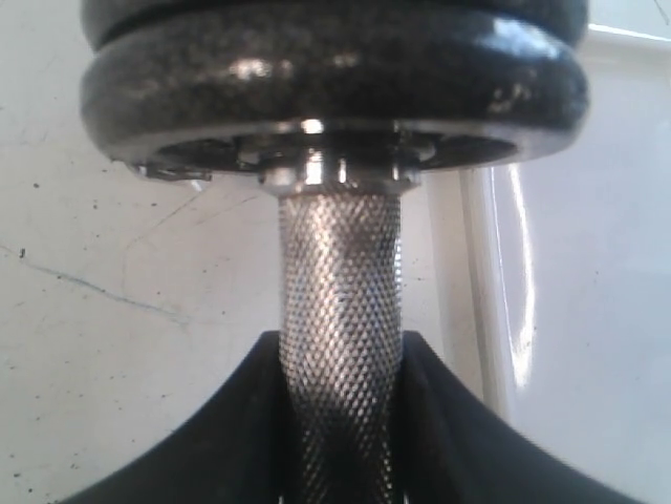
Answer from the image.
Prompt: Find how much deeper the spot at <217, 264> is than the spot at <366, 317> in this image. I need it in mm. Digits only.
Response: 87

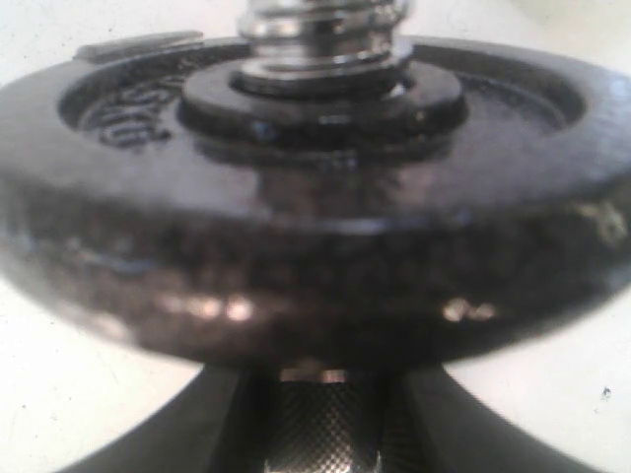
Prompt: Find how much deeper the spot at <547, 21> is than the spot at <157, 19> in this image. I need it in mm. Digits only.
Response: 33

